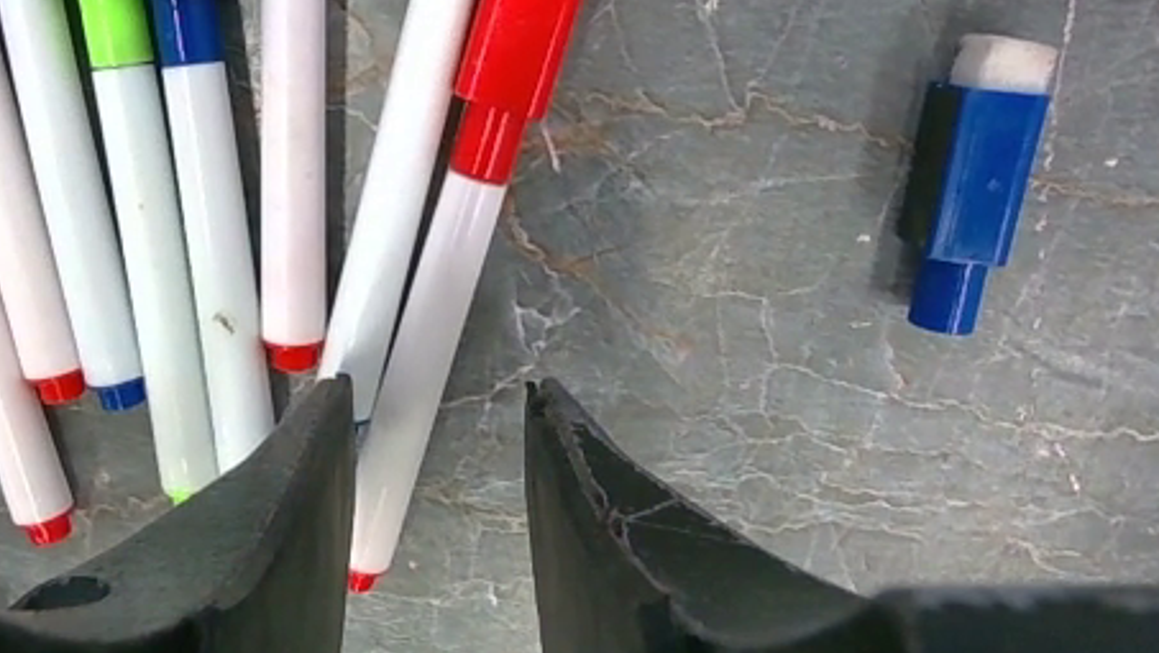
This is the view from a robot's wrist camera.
The distance between the lens and the pen caps is 13.4cm.
The distance between the lens and the loose cap is 13.3cm.
The distance between the lens and the barrels is 14.3cm.
In the real world, the longest dimension of the loose cap is about 4.1cm.
Taking depth into account, the pen caps @ (525, 16) and the loose cap @ (976, 180) are 6.4cm apart.
